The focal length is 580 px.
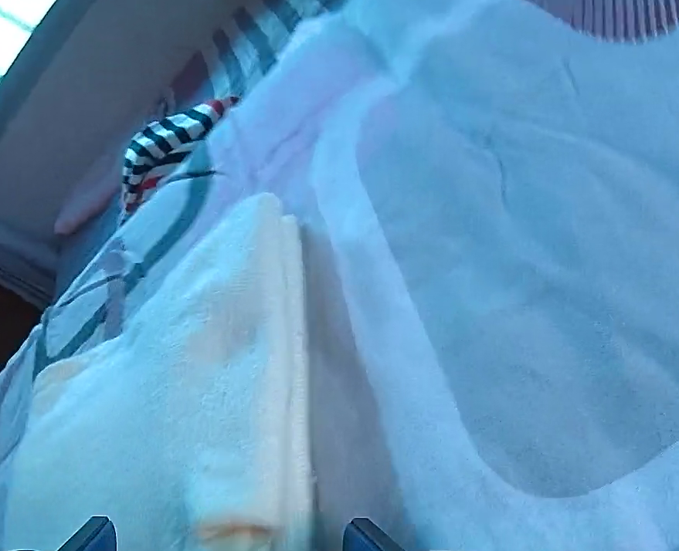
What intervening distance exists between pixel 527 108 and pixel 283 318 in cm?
12.5

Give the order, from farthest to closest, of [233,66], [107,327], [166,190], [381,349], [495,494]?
[233,66], [166,190], [107,327], [381,349], [495,494]

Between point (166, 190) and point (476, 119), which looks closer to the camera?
point (476, 119)

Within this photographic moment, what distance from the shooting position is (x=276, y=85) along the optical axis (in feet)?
1.236

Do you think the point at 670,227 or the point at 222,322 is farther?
the point at 222,322

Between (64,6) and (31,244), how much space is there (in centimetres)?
90.1

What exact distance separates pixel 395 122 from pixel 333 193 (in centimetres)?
4.4

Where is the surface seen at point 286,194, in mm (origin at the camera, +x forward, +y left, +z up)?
(291, 26, 41)

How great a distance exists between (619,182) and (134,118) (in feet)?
6.234

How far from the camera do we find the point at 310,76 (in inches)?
13.67

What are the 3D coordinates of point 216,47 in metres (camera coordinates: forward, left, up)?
(1.607, 0.332, 0.693)

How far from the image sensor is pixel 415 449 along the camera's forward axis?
0.163m

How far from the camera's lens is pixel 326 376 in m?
0.205

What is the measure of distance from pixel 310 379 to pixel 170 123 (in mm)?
836

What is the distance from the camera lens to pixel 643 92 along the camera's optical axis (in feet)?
0.567

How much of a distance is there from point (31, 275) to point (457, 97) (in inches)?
81.08

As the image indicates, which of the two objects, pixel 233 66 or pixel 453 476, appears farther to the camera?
pixel 233 66

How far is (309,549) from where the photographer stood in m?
0.160

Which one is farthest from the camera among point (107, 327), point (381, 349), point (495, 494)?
point (107, 327)

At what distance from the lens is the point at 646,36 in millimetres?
183

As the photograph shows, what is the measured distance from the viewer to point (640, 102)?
172 millimetres

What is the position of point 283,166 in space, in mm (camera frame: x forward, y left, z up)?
(309, 29, 60)

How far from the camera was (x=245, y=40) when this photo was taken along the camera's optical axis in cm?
144.4
